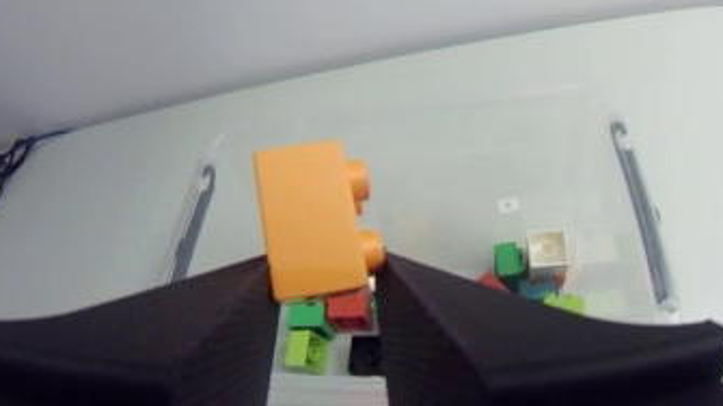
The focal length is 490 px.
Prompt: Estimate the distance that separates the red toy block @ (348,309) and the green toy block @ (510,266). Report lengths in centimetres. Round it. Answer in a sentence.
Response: Measured in 3D, the distance from the red toy block @ (348,309) to the green toy block @ (510,266) is 13 cm.

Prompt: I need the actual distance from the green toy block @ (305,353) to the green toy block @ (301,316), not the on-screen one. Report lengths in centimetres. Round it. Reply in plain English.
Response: Straight-line distance, the green toy block @ (305,353) to the green toy block @ (301,316): 3 cm.

